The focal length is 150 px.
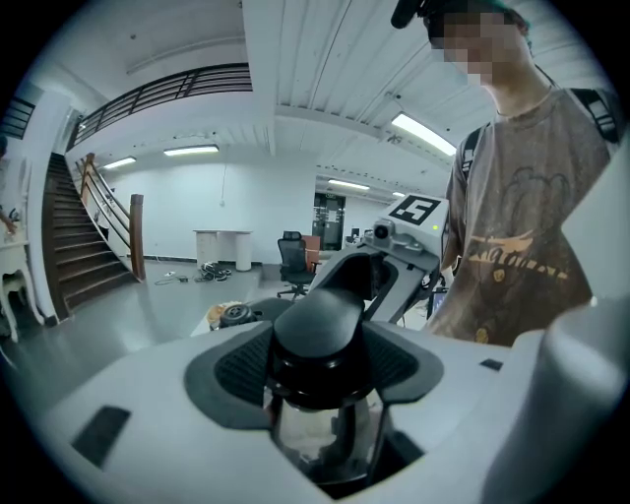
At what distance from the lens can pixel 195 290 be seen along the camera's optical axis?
160.3 centimetres

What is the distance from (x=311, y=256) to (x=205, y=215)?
2437mm

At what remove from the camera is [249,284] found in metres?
2.058

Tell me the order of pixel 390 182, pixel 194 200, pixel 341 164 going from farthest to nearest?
pixel 390 182, pixel 341 164, pixel 194 200

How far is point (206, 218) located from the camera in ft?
8.811

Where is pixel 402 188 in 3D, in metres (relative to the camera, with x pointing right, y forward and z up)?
(2.989, 4.479, 2.123)

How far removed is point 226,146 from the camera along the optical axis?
8.311 ft

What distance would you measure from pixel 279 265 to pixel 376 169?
3.488 metres

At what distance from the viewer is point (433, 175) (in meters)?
3.102

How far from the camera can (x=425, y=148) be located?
208.8 cm

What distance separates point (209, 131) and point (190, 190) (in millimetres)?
1302

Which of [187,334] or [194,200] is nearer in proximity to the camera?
[187,334]

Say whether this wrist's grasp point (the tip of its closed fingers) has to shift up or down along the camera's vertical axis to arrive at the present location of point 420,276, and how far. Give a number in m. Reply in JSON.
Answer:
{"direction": "up", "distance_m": 0.027}

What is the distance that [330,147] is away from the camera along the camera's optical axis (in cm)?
270.0

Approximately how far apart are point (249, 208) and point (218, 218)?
2.340 ft

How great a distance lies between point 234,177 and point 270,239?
1.536 metres

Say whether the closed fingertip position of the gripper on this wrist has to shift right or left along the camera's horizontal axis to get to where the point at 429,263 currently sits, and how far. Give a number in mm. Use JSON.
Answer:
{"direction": "right", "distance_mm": 115}

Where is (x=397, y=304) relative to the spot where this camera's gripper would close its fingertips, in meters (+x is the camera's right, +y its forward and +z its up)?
(0.064, 0.007, 0.005)

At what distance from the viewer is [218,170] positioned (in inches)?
101.96

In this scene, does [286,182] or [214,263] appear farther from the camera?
[286,182]

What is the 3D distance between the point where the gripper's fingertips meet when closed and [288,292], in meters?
2.428

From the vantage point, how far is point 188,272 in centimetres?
216.1

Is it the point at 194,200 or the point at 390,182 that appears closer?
the point at 194,200

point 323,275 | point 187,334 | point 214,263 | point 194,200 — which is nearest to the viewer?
point 323,275

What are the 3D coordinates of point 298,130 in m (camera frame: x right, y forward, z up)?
(-0.295, 2.180, 2.104)

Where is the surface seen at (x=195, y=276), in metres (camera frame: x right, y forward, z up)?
(-1.992, 2.044, -0.438)
